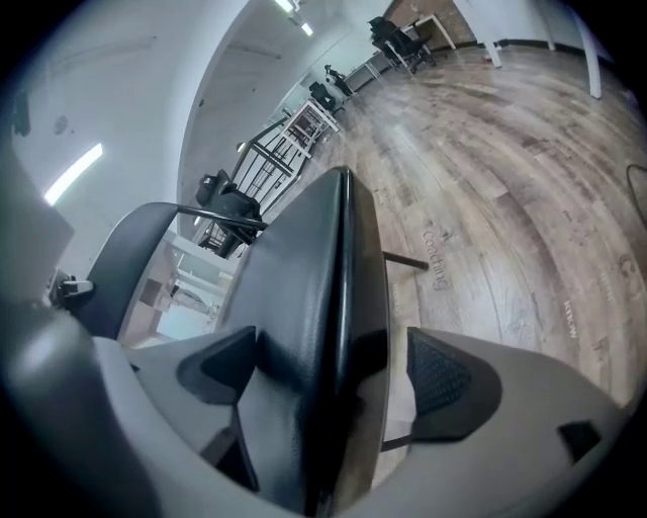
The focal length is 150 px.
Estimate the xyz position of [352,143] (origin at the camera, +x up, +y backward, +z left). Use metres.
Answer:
(1.208, -1.412, -0.294)

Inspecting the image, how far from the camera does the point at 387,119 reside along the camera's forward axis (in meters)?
1.08

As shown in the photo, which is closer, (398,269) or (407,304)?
(407,304)

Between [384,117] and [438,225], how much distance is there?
4.843ft

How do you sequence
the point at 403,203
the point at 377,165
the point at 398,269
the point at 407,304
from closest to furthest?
the point at 407,304
the point at 398,269
the point at 403,203
the point at 377,165

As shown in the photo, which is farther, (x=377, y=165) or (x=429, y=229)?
(x=377, y=165)

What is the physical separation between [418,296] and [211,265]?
813mm

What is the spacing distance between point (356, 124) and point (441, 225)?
2097 millimetres

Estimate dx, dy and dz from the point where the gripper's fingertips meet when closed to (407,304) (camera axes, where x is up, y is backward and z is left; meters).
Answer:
(-0.091, -0.307, -0.255)

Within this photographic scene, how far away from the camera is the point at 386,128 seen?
3.337 feet

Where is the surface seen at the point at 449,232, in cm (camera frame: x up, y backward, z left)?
(7.4, -40.0, -39.0)

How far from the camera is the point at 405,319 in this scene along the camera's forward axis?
1.298ft

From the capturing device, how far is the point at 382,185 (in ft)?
2.44

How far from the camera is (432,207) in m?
0.48

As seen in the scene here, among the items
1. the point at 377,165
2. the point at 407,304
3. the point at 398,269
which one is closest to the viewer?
the point at 407,304

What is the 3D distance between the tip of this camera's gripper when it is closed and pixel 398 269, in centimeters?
45.8

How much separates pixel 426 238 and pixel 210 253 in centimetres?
87.0

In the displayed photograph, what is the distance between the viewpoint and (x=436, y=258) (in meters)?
0.41

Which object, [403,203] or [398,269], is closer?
[398,269]

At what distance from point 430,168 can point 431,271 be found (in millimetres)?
485

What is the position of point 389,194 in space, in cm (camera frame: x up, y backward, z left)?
(29.3, -67.4, -31.1)

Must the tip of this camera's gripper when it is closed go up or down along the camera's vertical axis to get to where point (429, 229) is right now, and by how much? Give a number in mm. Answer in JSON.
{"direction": "up", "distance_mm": 144}

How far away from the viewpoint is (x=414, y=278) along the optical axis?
0.43 m

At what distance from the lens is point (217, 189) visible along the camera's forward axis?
135.2 centimetres

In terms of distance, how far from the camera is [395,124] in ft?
3.07

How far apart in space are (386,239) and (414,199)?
20.5 cm
